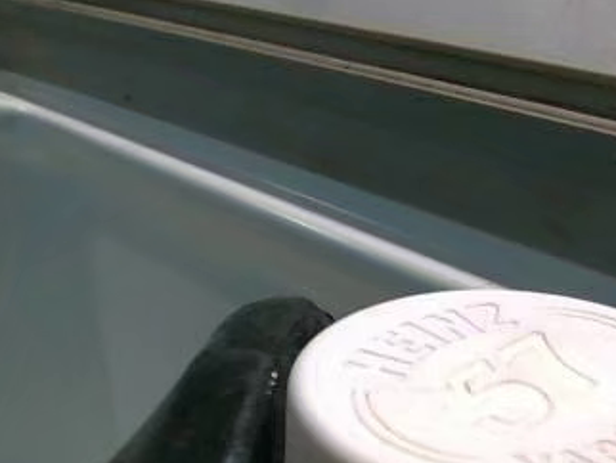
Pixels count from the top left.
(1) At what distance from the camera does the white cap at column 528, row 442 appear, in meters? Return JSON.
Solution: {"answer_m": 0.056}
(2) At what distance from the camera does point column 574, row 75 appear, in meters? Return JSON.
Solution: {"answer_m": 0.181}
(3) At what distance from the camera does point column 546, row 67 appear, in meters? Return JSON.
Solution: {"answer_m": 0.186}
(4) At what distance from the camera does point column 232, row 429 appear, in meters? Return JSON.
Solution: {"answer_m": 0.065}
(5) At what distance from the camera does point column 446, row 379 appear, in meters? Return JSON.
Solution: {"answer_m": 0.065}
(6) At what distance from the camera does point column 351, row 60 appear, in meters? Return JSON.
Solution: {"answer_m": 0.226}
